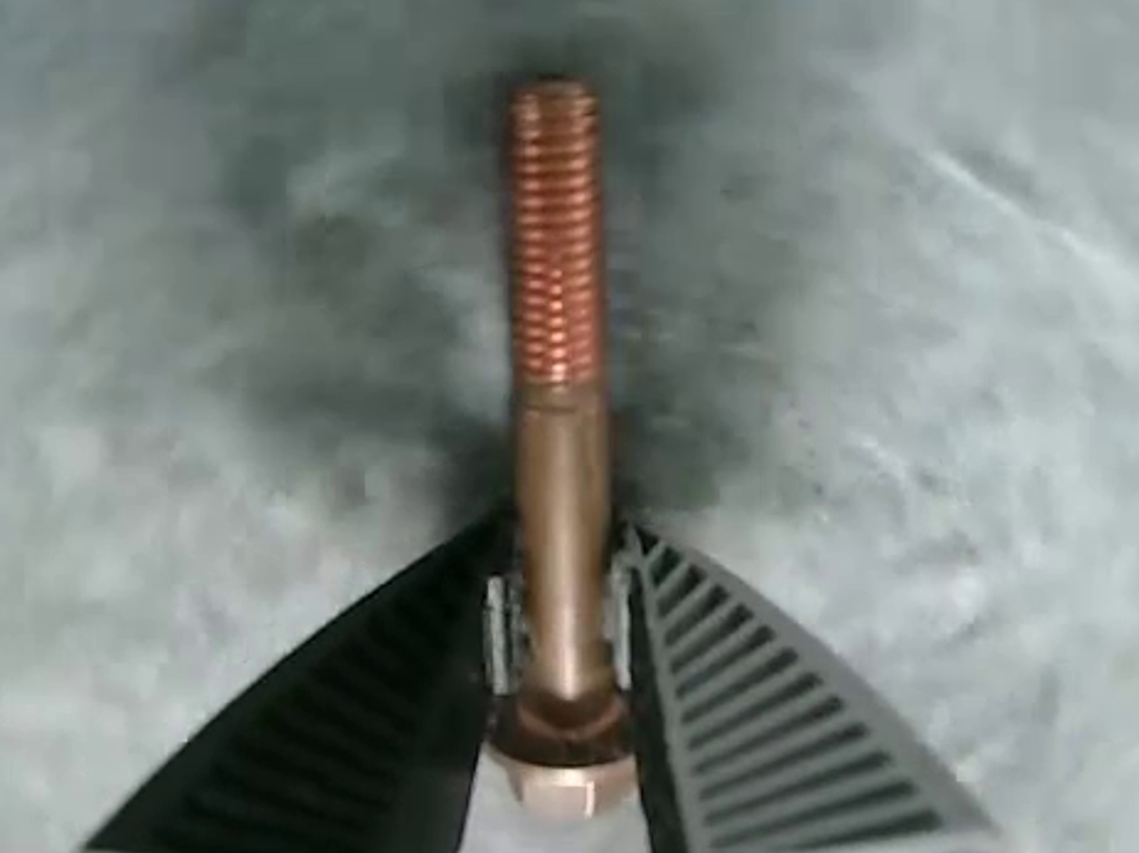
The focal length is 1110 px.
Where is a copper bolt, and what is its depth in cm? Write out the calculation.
Location: (558, 738)
Edges: (526, 88), (566, 812)
Size in pixels = √((566 - 526)² + (812 - 88)²) = 725 px
Real size ≈ 7.4 cm
Distance = focal length × real size / size in pixels = 1110 × 7.4 / 725 = 11.3 cm
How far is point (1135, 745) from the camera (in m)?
0.137
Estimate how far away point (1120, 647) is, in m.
0.131
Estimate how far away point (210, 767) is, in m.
0.089
